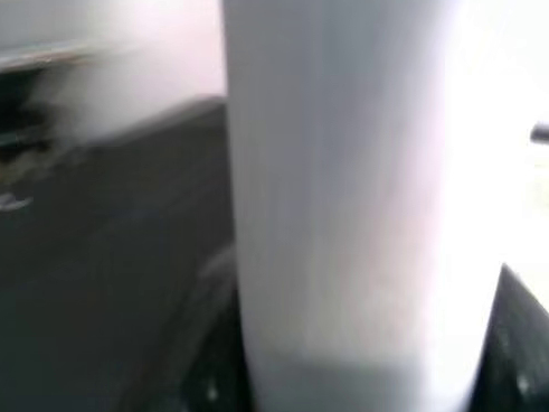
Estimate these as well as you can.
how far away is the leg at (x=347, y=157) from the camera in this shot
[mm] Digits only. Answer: 50
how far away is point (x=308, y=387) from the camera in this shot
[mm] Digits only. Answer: 59
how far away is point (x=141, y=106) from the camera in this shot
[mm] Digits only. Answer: 898
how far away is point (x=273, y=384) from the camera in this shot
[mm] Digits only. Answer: 63
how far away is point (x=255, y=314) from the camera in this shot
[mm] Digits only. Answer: 61
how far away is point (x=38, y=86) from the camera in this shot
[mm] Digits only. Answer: 839
